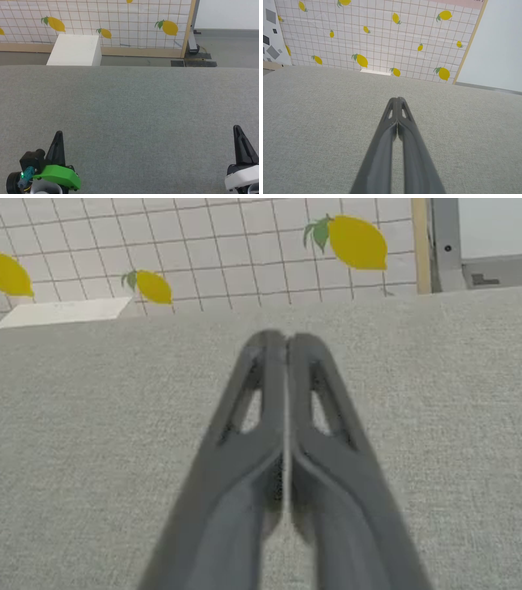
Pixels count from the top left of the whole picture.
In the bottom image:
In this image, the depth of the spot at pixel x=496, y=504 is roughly 26.5 centimetres.
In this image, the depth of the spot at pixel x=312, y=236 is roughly 82.8 centimetres.
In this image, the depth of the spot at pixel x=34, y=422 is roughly 35.7 centimetres.
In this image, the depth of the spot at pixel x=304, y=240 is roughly 83.4 centimetres.
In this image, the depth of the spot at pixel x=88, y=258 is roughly 92.1 centimetres.
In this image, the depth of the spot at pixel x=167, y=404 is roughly 35.2 centimetres.
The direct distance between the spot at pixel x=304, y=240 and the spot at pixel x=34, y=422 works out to 55.5 centimetres.
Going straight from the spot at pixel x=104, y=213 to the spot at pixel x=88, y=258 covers 8.0 centimetres.
